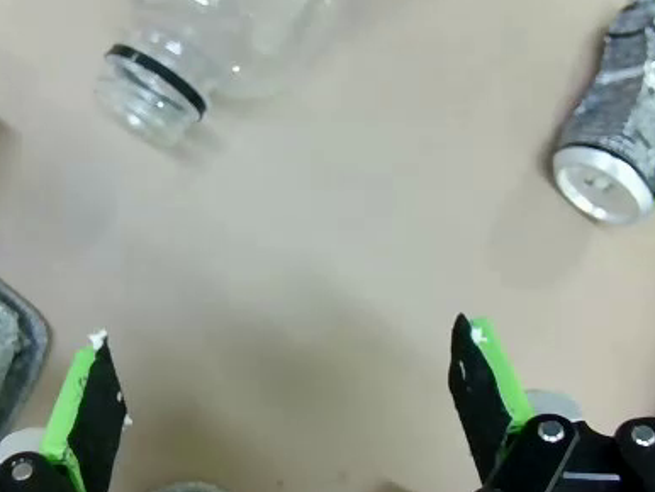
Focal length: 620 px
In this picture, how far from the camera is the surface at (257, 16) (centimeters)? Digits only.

22.8

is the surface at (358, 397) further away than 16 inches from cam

No.

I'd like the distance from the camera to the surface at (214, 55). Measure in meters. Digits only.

0.223

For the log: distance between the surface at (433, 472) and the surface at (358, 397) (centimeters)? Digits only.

4.7

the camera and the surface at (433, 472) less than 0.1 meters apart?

No.

